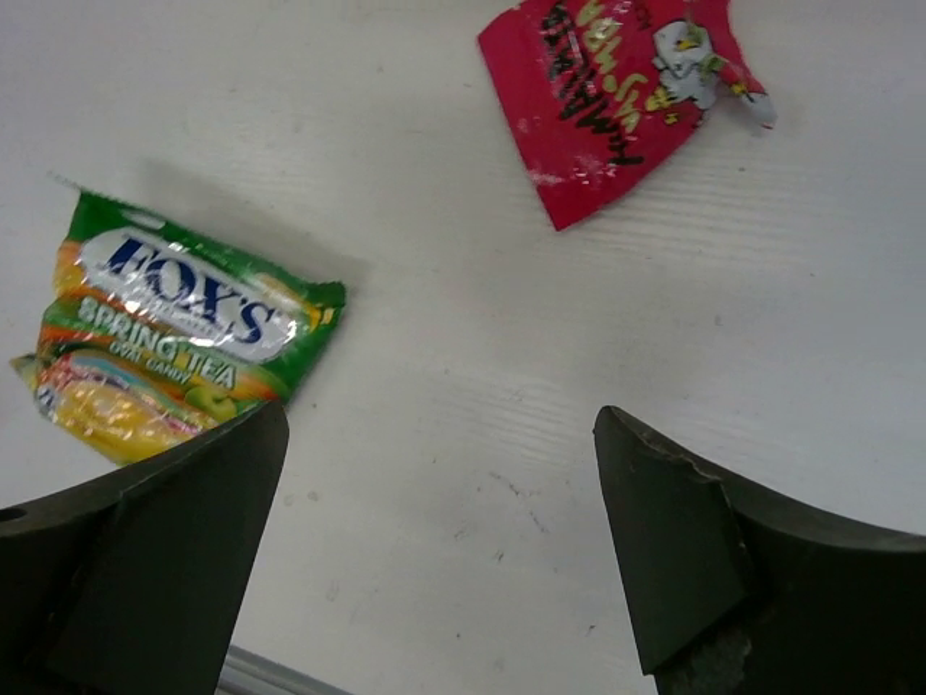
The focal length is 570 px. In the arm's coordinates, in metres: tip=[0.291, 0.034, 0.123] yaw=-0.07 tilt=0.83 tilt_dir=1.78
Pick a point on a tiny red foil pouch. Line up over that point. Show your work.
Tiny red foil pouch: at (605, 83)
Spot straight below the gripper: (517, 372)
Gap right in the image ≈ 0.036 m
Gap up in the image ≈ 0.111 m
Image right, in the arm's axes = (cos(yaw), sin(yaw)) = (cos(-0.07), sin(-0.07)) = (0.998, -0.070)
Image up, in the arm's axes = (-sin(yaw), cos(yaw)) = (0.070, 0.998)
Move = gap right × image right + gap up × image up = 0.036 × (0.998, -0.070) + 0.111 × (0.070, 0.998) = (0.044, 0.108) m
Target = tip + move = (0.291, 0.034) + (0.044, 0.108) = (0.335, 0.142) m
Length of the move = √(0.044² + 0.108²) = 0.117 m
Lined up to begin with (within 0.02 m)? 0.117 ≥ 0.02, so no
